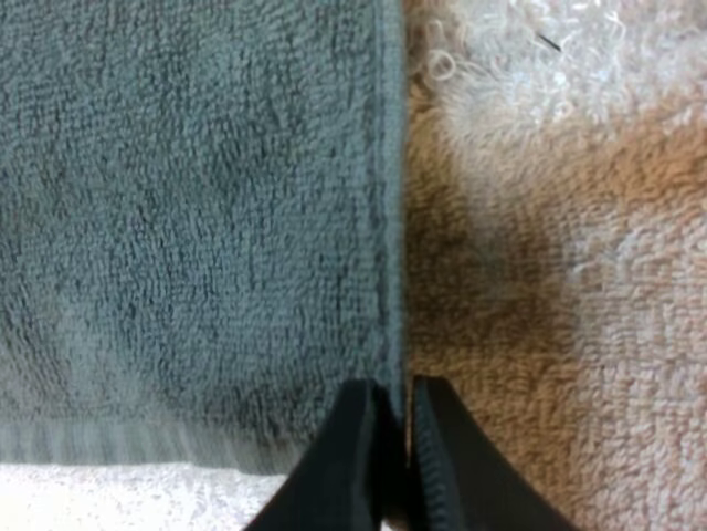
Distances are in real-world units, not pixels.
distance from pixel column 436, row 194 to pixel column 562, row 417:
5 cm
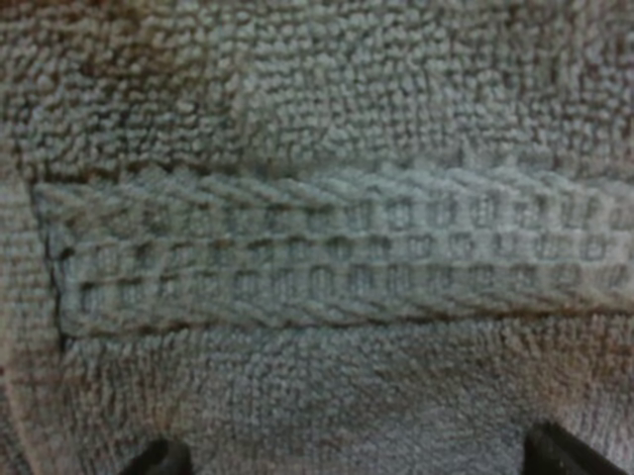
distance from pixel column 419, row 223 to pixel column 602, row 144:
3 cm
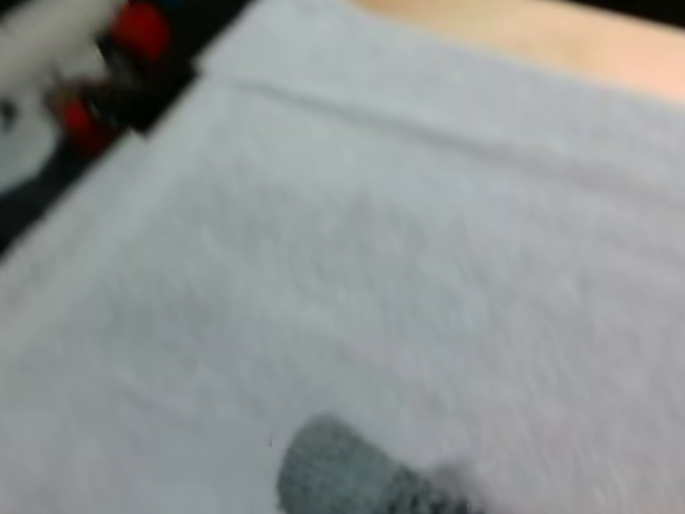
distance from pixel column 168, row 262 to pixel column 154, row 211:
4 cm
